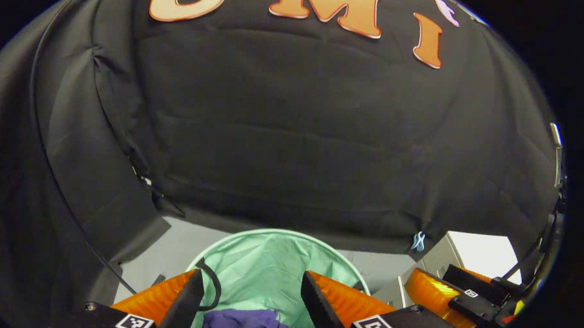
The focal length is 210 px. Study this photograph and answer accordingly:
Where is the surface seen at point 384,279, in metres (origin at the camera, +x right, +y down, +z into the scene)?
(0.553, 0.691, 0.904)

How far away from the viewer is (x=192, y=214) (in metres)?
0.900

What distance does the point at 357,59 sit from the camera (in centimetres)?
54.0

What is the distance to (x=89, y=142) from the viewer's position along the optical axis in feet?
1.524

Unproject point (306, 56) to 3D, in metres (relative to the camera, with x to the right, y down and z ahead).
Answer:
(0.059, -0.374, 0.554)

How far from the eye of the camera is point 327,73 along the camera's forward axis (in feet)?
1.896

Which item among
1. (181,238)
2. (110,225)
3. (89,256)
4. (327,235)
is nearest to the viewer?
(89,256)

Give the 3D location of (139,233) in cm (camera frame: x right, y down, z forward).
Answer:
(-67.3, 34.0, 68.9)

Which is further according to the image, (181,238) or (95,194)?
(181,238)

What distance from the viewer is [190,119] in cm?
66.5

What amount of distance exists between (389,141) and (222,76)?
60.8 centimetres

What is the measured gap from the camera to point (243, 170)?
78.8 centimetres

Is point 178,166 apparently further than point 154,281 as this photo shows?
Yes

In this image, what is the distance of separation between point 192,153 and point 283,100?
1.381 feet

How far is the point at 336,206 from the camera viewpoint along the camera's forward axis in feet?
2.843

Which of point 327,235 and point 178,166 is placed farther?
point 327,235

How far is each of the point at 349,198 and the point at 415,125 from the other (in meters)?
0.431

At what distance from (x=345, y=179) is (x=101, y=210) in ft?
3.181

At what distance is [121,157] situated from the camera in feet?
1.983

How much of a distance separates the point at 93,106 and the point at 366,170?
1.057 meters

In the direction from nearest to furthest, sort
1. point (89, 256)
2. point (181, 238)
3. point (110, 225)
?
1. point (89, 256)
2. point (110, 225)
3. point (181, 238)

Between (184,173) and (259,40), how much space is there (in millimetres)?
674

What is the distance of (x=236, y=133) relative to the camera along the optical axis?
2.305 ft
